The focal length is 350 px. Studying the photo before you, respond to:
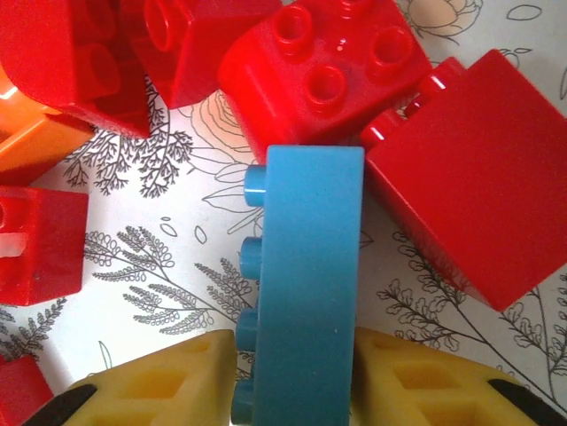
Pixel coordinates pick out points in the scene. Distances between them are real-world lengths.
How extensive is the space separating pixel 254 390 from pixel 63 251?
71 millimetres

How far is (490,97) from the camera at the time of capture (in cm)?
6.3

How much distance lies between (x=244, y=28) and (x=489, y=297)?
0.079 metres

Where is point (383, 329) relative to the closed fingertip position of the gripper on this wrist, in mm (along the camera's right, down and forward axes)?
(26, -3, 2)

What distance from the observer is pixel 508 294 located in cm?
6.2

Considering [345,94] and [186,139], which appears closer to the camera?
[345,94]

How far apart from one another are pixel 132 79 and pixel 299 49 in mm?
52

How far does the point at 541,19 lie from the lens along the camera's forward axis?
9.2 cm

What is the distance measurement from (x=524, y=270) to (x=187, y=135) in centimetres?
9.1

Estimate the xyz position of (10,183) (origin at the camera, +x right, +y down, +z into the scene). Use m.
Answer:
(-0.085, -0.009, 0.105)

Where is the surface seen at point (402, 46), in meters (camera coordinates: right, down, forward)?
(0.026, -0.037, 0.076)

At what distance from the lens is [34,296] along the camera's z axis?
0.093m

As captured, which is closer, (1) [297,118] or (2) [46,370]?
(1) [297,118]

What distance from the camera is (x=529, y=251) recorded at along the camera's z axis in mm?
62

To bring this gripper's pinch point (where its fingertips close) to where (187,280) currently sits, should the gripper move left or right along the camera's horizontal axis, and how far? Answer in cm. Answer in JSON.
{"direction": "left", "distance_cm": 3.1}

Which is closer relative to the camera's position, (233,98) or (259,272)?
(259,272)

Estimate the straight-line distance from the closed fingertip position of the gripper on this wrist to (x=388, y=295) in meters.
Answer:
0.030

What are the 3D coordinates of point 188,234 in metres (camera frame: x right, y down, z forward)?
(-0.029, 0.007, 0.104)

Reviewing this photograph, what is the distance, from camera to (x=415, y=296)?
0.094 meters

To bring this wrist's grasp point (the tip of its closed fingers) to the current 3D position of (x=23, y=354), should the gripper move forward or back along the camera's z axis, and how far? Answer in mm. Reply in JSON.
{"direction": "forward", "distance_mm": 18}

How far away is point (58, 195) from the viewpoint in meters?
0.098

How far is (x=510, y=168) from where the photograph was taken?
0.062m

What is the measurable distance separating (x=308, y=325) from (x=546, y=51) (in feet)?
0.311

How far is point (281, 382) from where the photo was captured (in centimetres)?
6.7

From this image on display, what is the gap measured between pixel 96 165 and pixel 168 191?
2.6 cm
